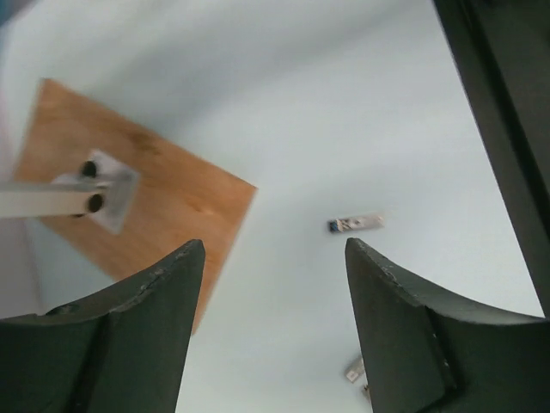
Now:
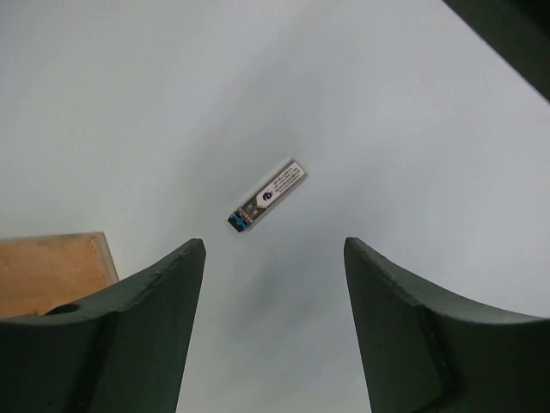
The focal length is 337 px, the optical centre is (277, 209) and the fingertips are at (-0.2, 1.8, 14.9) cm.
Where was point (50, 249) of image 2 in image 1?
[227, 179]
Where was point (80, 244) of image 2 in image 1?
[244, 186]
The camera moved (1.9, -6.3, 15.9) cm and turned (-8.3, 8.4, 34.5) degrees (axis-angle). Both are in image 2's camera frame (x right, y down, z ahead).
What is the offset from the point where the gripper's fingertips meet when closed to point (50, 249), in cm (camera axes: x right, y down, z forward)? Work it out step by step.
In image 1: (227, 179)
Lens distortion: small
With the camera's turn undone = (227, 179) rotated by (8.3, -8.4, -34.5) degrees = (153, 181)
Shift in x = 153 - 50 = 103 px
Pixels from centre = 153 - 277 = -124 px
Depth = (focal length * move right - pixels from centre * move ahead) / shift = (337 * 1.9 - (-124) * 15.9) / 103 = (640.3 - (-1971.6)) / 103 = 2611.9 / 103 = 25.4 cm
Right of the camera ~ -17.4 cm
Down from the camera ~ 3.1 cm
From the fingertips = (right, down, depth) - fingertips = (-17.4, 3.1, 25.4) - (-0.2, 1.8, 14.9) = (-17.2, 1.3, 10.5) cm
Between the fingers? no
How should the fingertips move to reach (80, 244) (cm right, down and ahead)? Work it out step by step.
In image 1: (244, 186)
Lens distortion: small
With the camera's turn undone = (244, 186) rotated by (8.3, -8.4, -34.5) degrees = (173, 177)
Shift in x = 173 - 80 = 93 px
Pixels from centre = 173 - 277 = -104 px
Depth = (focal length * move right - pixels from centre * move ahead) / shift = (337 * 1.9 - (-104) * 15.9) / 93 = (640.3 - (-1653.6)) / 93 = 2293.9 / 93 = 24.7 cm
Right of the camera ~ -14.7 cm
Down from the camera ~ 2.6 cm
From the fingertips = (right, down, depth) - fingertips = (-14.7, 2.6, 24.7) - (-0.2, 1.8, 14.9) = (-14.5, 0.8, 9.8) cm
Between the fingers? no
